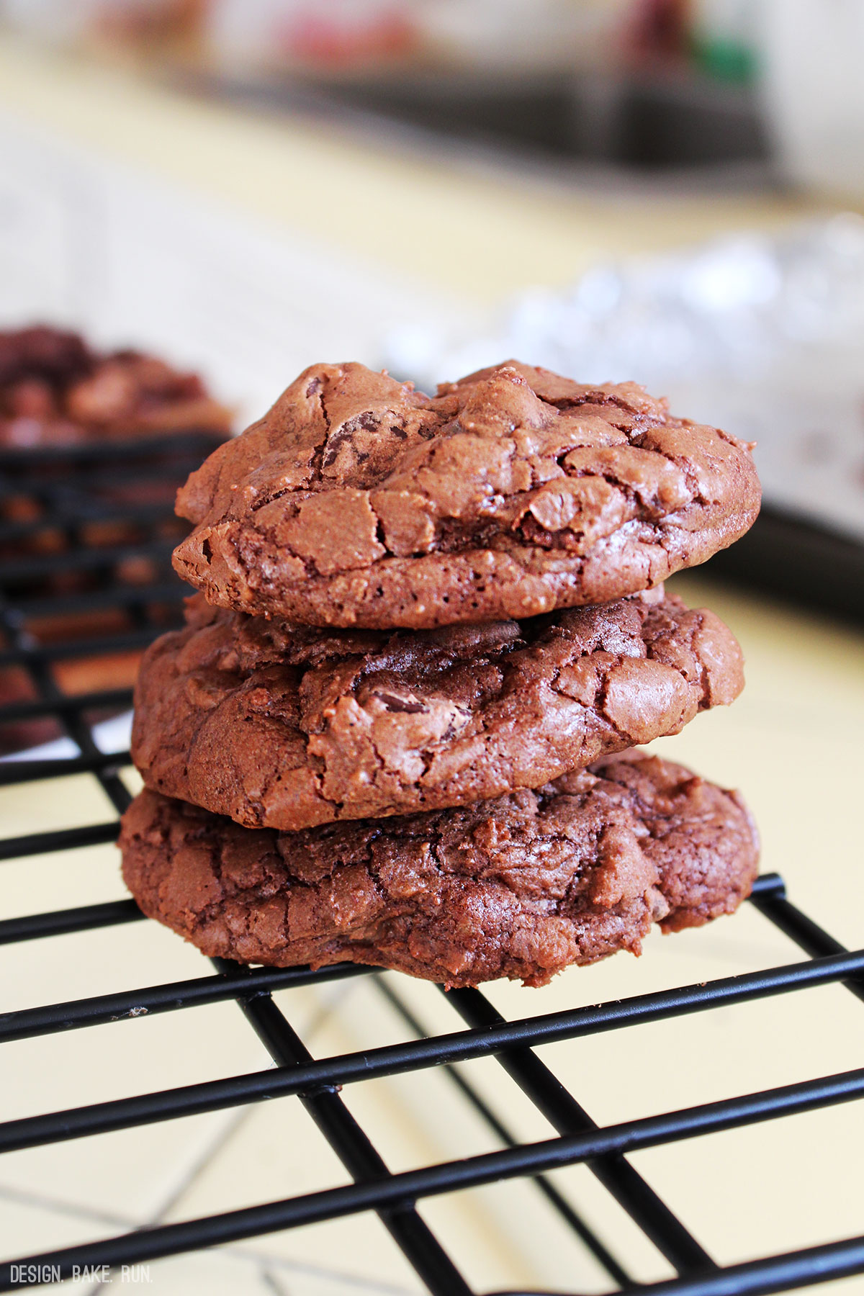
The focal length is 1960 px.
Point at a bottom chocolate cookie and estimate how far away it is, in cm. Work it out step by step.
Position in the image: (452, 875)
Endpoints: (136, 896), (758, 855)
Span in the image = √((758 − 136)² + (896 − 855)²) = 623 px
Real span ≈ 8.0 cm
Depth = focal length × real span / span in the image = 1960 × 8.0 / 623 = 25.2 cm
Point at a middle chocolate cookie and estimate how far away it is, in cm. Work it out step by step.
Position in the image: (412, 706)
Endpoints: (132, 738), (739, 670)
Span in the image = √((739 − 132)² + (738 − 670)²) = 611 px
Real span ≈ 7.5 cm
Depth = focal length × real span / span in the image = 1960 × 7.5 / 611 = 24.1 cm
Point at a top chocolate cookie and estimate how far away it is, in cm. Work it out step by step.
Position in the image: (459, 502)
Endpoints: (179, 512), (754, 481)
Span in the image = √((754 − 179)² + (512 − 481)²) = 576 px
Real span ≈ 6.8 cm
Depth = focal length × real span / span in the image = 1960 × 6.8 / 576 = 23.1 cm
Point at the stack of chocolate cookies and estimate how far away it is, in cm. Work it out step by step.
Position in the image: (442, 680)
Endpoints: (235, 954), (654, 399)
Span in the image = √((654 − 235)² + (954 − 399)²) = 695 px
Real span ≈ 8.7 cm
Depth = focal length × real span / span in the image = 1960 × 8.7 / 695 = 24.5 cm
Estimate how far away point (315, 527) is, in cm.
23.2
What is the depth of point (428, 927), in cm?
24.8
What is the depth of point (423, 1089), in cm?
28.9
